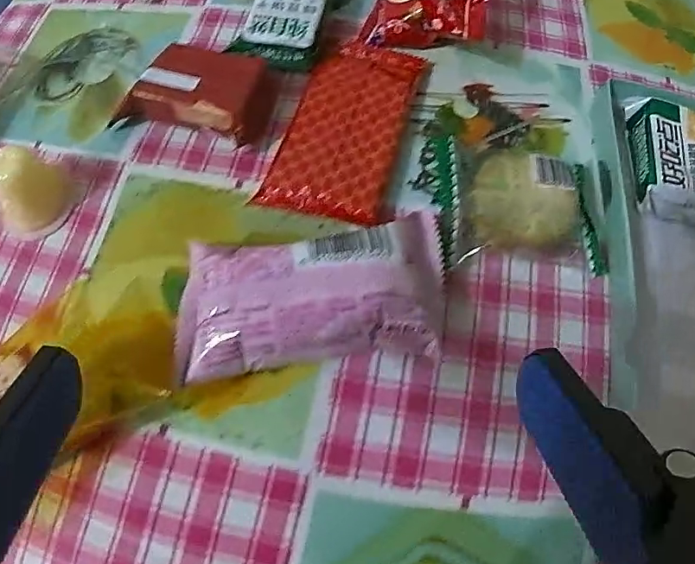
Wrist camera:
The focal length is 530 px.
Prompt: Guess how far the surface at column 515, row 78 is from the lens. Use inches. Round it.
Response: The depth of the surface at column 515, row 78 is 11 in.

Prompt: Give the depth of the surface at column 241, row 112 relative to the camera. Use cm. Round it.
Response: The surface at column 241, row 112 appears at a camera distance of 24 cm.

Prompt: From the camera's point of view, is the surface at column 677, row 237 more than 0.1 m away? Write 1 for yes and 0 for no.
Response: 1

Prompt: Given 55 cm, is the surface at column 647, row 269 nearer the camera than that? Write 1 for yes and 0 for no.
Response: 1

